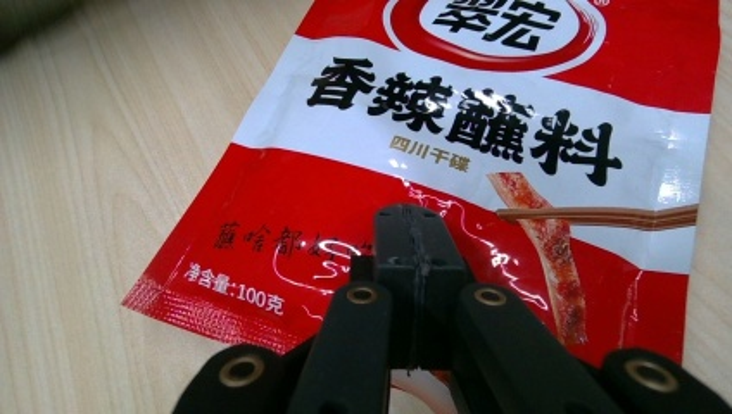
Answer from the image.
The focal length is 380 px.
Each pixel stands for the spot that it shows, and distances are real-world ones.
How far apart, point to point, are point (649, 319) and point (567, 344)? 0.025 m.
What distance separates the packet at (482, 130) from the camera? 0.127 m.
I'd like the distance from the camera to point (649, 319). 0.101 m.
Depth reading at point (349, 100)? 0.138 m.
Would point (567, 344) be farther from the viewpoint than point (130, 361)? No.
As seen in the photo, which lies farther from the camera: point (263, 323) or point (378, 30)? Point (378, 30).
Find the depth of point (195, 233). 0.128 m.
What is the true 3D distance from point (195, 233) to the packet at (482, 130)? 0.104 m.
